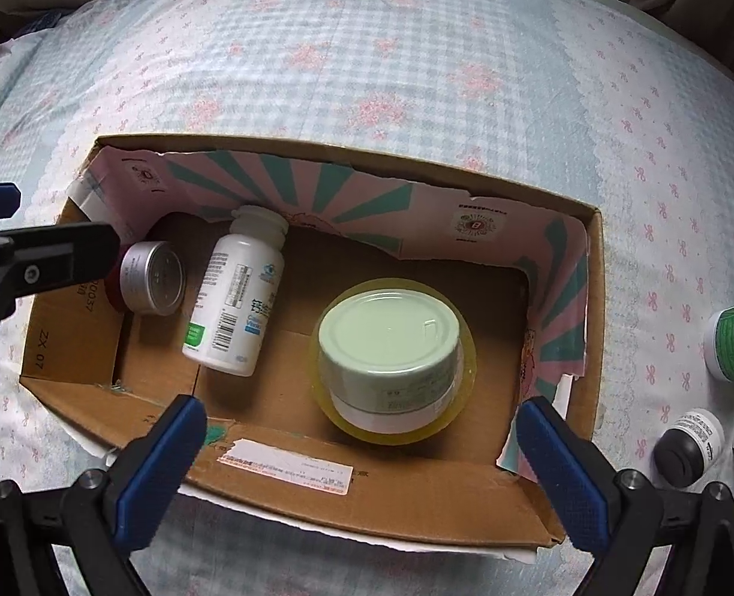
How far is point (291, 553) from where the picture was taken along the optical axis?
20.8 cm

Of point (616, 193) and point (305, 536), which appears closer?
point (305, 536)

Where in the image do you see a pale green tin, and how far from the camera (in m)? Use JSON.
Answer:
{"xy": [388, 350], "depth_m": 0.164}

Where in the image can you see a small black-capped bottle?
(688, 447)

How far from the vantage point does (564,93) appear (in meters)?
0.285

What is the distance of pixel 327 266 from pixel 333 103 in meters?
0.154

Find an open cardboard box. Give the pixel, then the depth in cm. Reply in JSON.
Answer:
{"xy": [376, 504], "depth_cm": 14.8}

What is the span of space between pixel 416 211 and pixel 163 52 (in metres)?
0.408

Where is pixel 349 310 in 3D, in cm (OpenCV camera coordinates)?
(-0.9, 0.6, 18.9)

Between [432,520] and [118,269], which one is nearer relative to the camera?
[432,520]

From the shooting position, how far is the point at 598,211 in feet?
0.509

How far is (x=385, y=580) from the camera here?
0.201m

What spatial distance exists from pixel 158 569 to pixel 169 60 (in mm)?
525

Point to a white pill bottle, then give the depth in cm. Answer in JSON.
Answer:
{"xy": [235, 293], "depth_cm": 20.9}

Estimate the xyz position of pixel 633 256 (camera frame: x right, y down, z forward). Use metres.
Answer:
(0.222, -0.034, 0.246)

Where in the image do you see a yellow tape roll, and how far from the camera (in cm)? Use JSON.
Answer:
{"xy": [465, 396], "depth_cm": 19.4}

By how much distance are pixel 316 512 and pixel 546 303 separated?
17.1cm

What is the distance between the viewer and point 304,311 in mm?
245

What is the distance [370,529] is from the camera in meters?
0.128

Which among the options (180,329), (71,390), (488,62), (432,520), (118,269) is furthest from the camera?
(488,62)

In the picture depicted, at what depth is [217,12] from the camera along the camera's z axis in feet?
1.127

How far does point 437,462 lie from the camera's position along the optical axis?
0.208m
